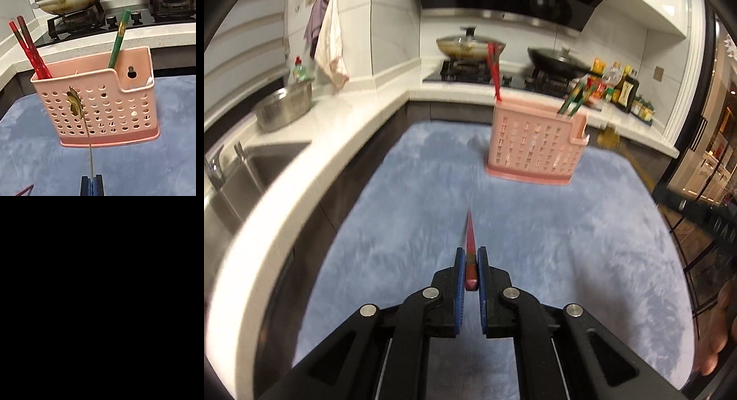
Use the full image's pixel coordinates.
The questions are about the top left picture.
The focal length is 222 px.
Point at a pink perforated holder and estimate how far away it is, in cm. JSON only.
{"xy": [102, 107], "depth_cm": 34.0}
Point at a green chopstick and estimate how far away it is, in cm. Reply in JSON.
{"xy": [119, 39], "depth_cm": 31.5}
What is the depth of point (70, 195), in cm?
33.3
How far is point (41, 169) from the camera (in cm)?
39.4
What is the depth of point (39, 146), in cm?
44.4
